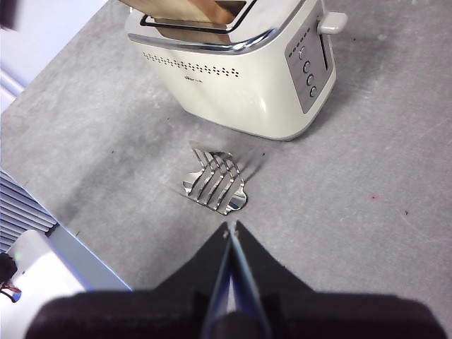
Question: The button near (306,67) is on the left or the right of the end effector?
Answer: Right

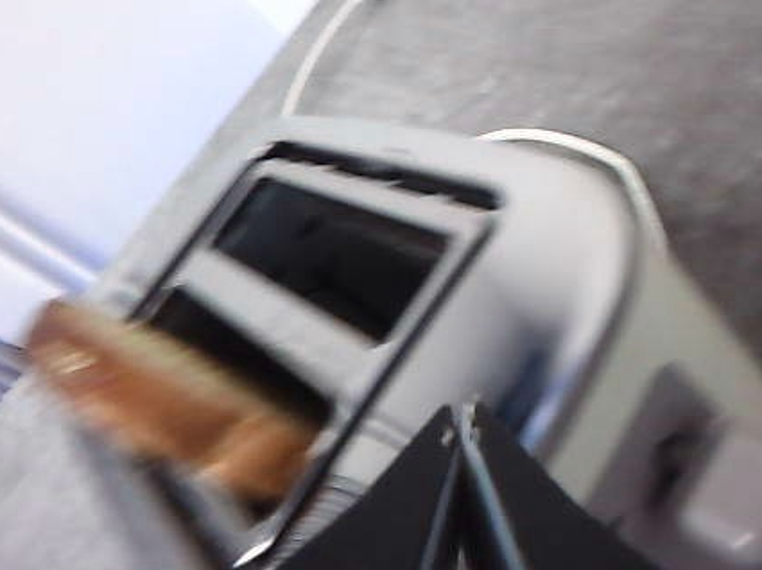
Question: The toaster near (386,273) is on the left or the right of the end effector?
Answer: Left

